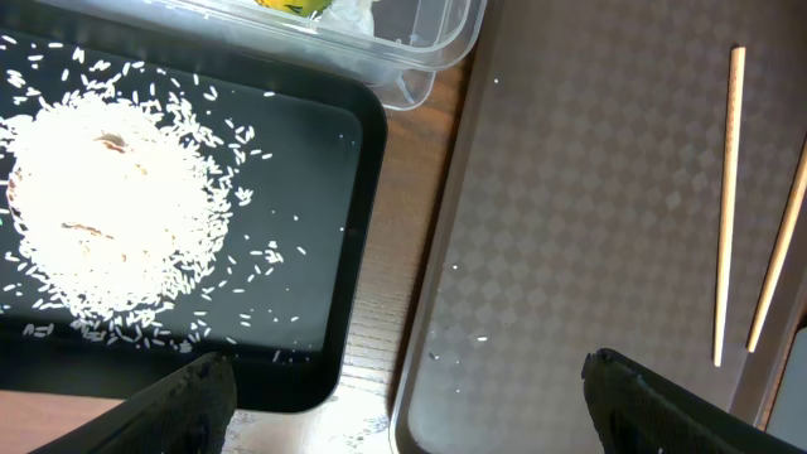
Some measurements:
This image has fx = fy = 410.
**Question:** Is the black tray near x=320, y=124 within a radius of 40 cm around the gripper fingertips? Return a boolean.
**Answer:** True

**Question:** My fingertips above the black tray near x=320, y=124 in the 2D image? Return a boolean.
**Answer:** False

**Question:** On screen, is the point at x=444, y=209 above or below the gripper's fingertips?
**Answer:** Above

